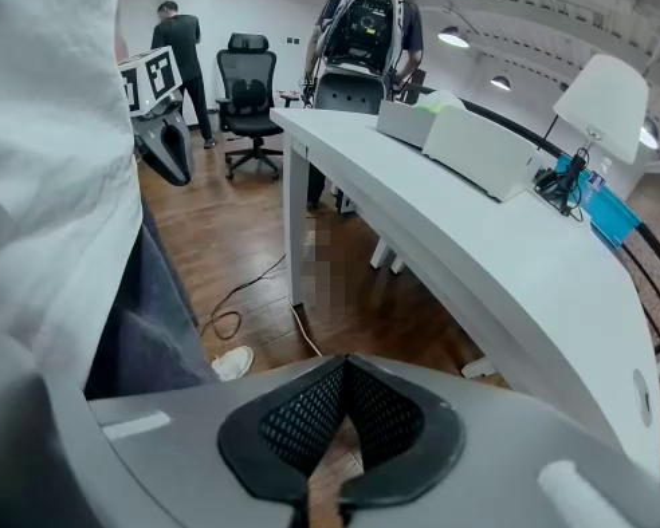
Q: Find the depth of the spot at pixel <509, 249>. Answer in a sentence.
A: The depth is 0.144 m.
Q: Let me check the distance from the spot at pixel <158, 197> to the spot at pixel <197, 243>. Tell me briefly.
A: About 0.729 m, straight-line.
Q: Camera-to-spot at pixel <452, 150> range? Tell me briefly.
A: Close to 0.236 m.
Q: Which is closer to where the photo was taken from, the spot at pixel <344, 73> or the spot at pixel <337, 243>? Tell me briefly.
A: The spot at pixel <344, 73>, it seems.
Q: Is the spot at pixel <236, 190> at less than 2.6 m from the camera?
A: Yes
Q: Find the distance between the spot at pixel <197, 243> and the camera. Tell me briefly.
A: Roughly 1.088 m.
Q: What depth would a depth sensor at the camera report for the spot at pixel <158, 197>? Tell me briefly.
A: 1.302 m or so.
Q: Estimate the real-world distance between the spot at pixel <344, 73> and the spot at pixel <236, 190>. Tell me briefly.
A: Approximately 1.143 m.
